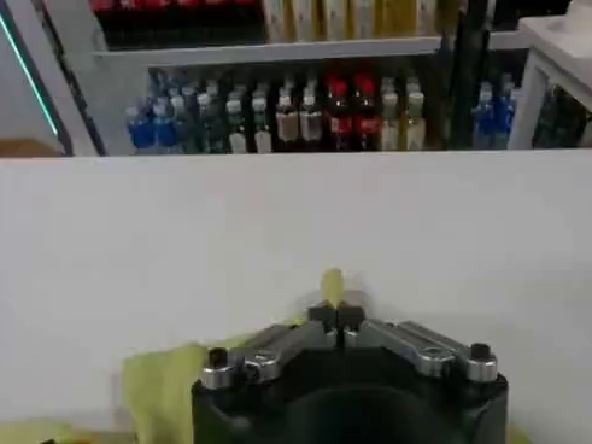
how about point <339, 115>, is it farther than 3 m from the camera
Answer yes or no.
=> no
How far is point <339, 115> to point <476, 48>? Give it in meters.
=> about 0.371 m
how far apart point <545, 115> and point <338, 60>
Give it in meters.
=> about 0.584 m
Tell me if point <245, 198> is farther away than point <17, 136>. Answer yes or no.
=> no
